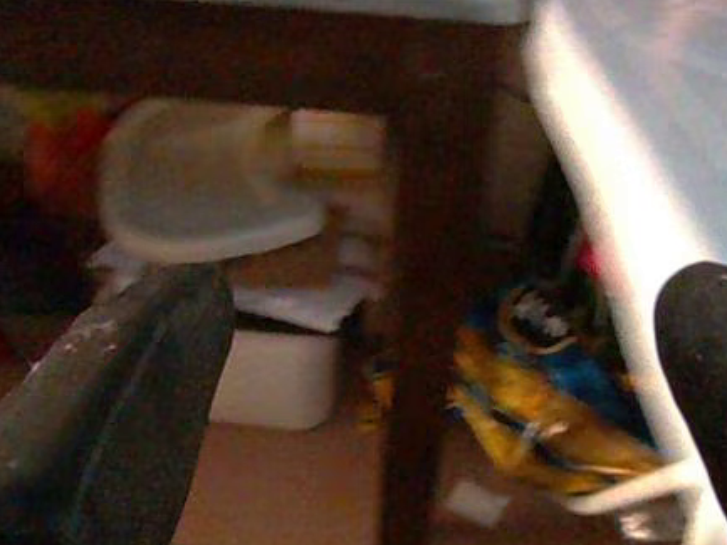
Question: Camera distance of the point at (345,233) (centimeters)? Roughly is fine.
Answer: Estimated at 90 centimeters.

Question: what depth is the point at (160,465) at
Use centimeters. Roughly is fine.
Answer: Its depth is about 8 centimeters.

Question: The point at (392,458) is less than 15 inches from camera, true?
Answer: no

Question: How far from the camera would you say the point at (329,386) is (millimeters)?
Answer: Looks like 929 millimeters.

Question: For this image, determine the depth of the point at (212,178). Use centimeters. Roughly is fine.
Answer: It's 89 centimeters away.

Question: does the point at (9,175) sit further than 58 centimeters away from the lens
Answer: yes

